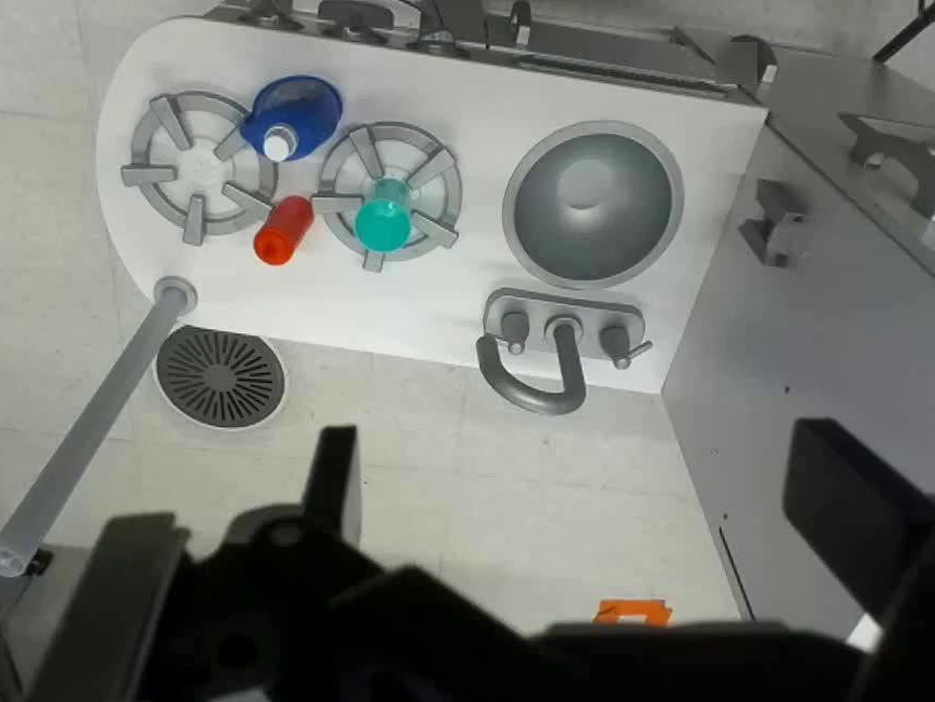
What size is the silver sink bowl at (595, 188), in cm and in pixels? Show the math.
Actual size ~ 15.8 cm
Edges: (503, 204), (682, 204)
Size in the image = 682 - 503 = 179 px
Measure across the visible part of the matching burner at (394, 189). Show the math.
Actual size ~ 12.9 cm
Edges: (322, 214), (456, 168)
Size in the image = sqrt((456 - 322)**2 + (214 - 168)**2) = 142 px
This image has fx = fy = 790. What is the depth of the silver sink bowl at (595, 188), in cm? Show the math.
Depth = focal length * actual size / size in the image = 790 * 15.8 / 179 = 69.7 cm
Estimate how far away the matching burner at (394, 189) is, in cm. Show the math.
Depth = focal length * actual size / size in the image = 790 * 12.9 / 142 = 71.8 cm
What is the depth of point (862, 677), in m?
0.077
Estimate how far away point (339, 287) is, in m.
0.776
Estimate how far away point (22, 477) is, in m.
1.529
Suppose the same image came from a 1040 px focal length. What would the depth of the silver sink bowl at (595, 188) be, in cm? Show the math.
Depth = focal length * actual size / size in the image = 1040 * 15.8 / 179 = 91.8 cm
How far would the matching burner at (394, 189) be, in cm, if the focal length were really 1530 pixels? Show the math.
Depth = focal length * actual size / size in the image = 1530 * 12.9 / 142 = 139.0 cm
